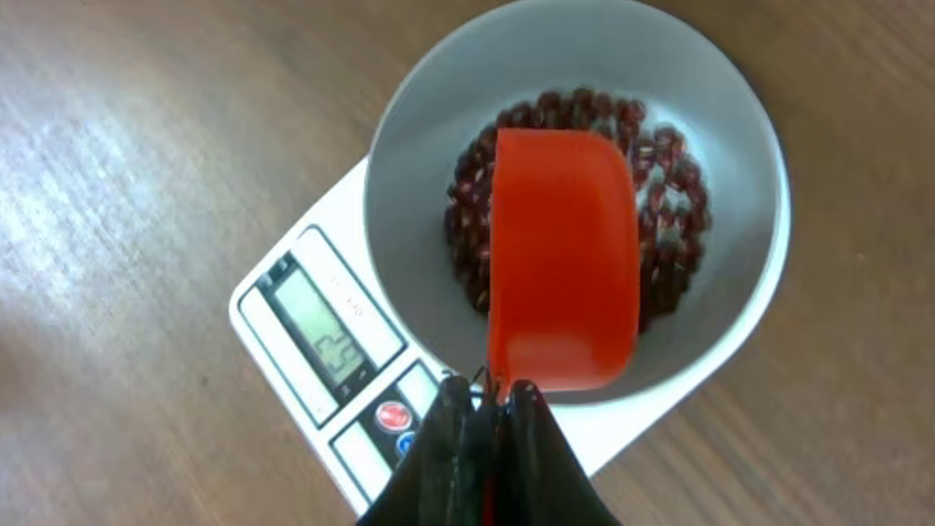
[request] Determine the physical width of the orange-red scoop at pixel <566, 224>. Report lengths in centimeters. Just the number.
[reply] 2.6
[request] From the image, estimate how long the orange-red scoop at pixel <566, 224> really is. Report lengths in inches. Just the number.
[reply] 1.9
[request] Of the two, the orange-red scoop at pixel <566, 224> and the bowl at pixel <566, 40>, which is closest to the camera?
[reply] orange-red scoop
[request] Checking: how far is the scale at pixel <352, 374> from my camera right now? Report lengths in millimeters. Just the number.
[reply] 248
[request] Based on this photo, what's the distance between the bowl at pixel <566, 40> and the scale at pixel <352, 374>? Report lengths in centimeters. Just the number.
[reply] 15.7
